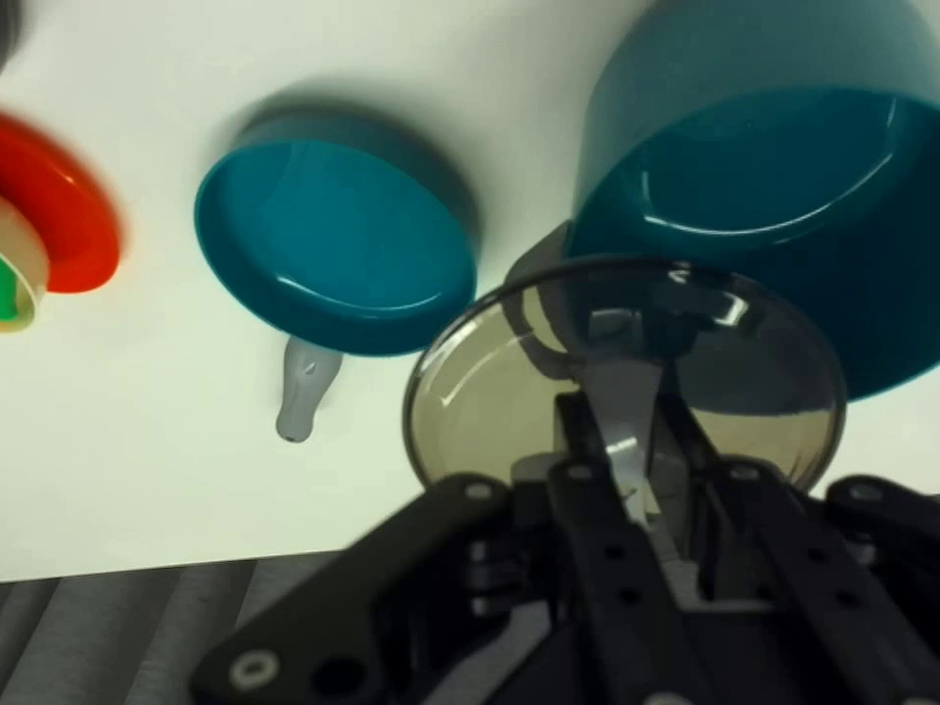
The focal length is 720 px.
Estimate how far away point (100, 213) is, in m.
0.31
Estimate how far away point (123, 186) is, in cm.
30.6
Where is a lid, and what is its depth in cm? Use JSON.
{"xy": [598, 321], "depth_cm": 16.7}
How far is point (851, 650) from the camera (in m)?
0.08
